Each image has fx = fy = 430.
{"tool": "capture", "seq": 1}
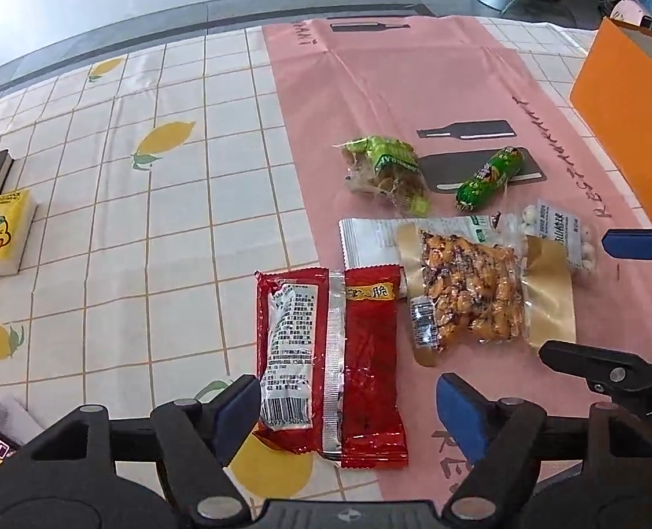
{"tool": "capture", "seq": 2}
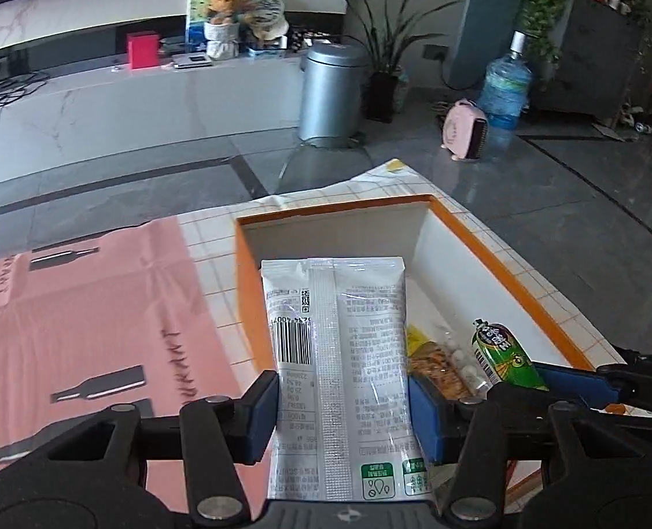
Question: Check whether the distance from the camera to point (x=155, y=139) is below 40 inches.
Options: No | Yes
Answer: No

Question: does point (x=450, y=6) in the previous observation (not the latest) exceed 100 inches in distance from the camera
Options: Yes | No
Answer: No

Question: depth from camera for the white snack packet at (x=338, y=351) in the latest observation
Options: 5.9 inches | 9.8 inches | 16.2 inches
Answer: 5.9 inches

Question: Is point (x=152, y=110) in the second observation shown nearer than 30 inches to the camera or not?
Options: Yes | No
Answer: No

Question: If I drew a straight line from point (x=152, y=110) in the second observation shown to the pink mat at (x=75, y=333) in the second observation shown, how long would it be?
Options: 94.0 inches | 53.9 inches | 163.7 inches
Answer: 53.9 inches

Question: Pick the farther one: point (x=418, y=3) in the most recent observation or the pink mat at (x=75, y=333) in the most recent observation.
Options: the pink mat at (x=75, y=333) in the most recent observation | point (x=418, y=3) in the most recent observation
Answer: point (x=418, y=3) in the most recent observation

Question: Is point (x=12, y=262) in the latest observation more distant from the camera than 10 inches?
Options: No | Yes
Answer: Yes

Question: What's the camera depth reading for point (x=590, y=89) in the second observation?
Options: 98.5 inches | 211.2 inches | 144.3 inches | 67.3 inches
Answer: 98.5 inches

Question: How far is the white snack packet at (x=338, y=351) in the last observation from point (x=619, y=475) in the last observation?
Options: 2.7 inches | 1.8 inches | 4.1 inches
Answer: 4.1 inches

